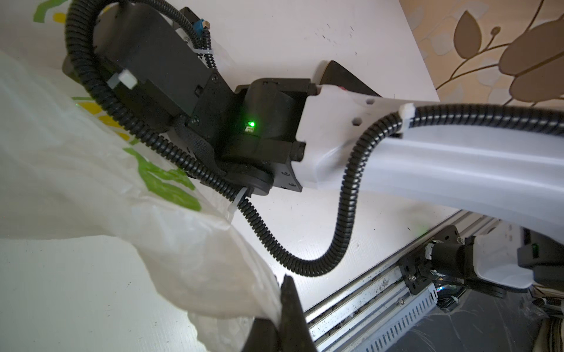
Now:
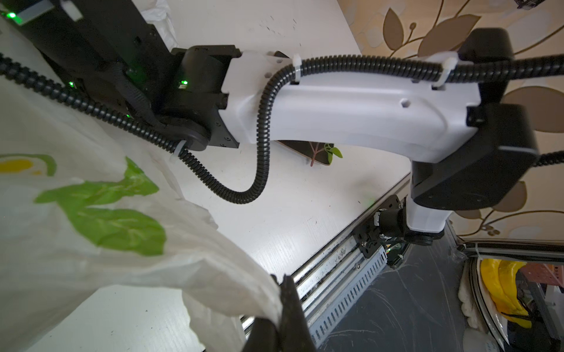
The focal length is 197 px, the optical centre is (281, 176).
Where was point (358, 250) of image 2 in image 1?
[403, 283]
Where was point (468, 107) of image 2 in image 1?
out of view
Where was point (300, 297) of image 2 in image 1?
[334, 323]
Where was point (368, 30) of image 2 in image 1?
[434, 36]
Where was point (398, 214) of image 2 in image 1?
[458, 251]
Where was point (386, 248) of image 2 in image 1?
[437, 286]
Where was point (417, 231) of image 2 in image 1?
[489, 281]
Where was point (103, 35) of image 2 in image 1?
moved
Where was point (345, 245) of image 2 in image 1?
[388, 275]
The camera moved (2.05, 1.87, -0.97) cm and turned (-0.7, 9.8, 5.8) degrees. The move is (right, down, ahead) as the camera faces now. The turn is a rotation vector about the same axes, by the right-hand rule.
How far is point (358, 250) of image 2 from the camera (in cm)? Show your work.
Match in image 1: (403, 283)
Lens distortion: small, but non-square pixels can throw off triangulation
Depth by eye ≈ 45.8 cm
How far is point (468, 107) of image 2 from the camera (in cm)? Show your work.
Match in image 1: out of view, so can't triangulate
Depth by eye ≈ 12.6 cm
